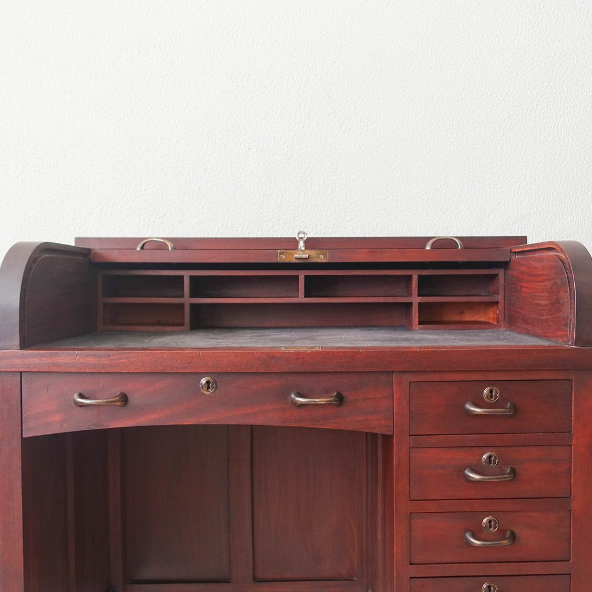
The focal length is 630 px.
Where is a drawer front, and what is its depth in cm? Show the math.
Position in the image: (206, 408)
Edges: (22, 402), (389, 399)
Span in pixels = sqrt((389 - 22)^2 + (402 - 399)^2) = 367 px
Actual span ≈ 62.8 cm
Depth = focal length * actual span / span in pixels = 630 * 62.8 / 367 = 107.8 cm
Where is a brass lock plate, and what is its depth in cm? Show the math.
Position in the image: (302, 256)
Edges: (277, 256), (326, 256)
Span in pixels = 326 - 277 = 49 px
Actual span ≈ 10.2 cm
Depth = focal length * actual span / span in pixels = 630 * 10.2 / 49 = 131.1 cm
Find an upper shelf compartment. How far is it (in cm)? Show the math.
Position in the image: (299, 297)
Edges: (97, 303), (500, 300)
Span in pixels = sqrt((500 - 97)^2 + (303 - 300)^2) = 403 px
Actual span ≈ 89.4 cm
Depth = focal length * actual span / span in pixels = 630 * 89.4 / 403 = 139.8 cm
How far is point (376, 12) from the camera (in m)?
1.49
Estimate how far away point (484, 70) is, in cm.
150.6
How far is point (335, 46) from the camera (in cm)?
149.6
